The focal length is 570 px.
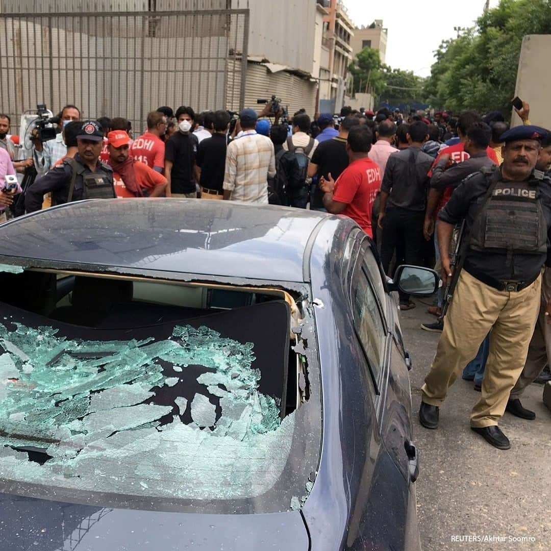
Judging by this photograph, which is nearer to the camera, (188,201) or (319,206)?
(188,201)

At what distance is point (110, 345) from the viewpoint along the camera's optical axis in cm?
197

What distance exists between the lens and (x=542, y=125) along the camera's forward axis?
1020 centimetres

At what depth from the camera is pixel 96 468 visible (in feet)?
4.45

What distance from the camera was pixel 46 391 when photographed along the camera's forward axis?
1.74 metres

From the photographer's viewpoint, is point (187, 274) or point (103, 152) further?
point (103, 152)

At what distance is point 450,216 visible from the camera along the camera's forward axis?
347 centimetres

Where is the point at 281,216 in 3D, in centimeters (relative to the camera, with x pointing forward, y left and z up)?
(229, -3, 24)

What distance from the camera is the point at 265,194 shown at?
5.80 meters

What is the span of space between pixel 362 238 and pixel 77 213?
124 centimetres

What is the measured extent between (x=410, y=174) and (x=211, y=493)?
4.62 meters

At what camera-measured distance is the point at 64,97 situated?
9.80 meters

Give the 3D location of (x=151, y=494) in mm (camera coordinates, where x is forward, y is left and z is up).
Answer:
(1252, 273, -481)

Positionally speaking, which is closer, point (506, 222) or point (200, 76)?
point (506, 222)

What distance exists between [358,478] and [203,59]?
29.9 feet

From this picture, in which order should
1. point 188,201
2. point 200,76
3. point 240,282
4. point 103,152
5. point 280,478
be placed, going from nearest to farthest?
point 280,478 < point 240,282 < point 188,201 < point 103,152 < point 200,76

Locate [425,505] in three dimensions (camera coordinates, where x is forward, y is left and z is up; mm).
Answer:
(2863, -755, -1157)

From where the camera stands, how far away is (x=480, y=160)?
15.2 ft

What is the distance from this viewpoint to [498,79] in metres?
17.2

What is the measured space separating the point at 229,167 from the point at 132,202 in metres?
3.21

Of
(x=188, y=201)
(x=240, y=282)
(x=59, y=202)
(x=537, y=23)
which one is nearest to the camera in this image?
(x=240, y=282)

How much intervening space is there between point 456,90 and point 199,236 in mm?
24224

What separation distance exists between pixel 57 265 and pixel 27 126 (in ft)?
17.6
